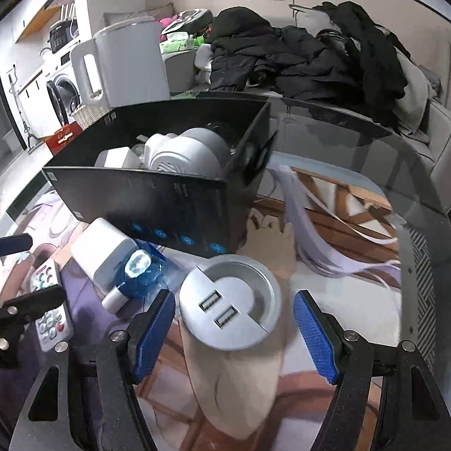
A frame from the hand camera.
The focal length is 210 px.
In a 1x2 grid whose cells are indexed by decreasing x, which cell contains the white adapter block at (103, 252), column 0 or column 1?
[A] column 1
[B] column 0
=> A
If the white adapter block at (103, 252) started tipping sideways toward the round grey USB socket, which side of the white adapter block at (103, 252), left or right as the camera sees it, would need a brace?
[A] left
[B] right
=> B
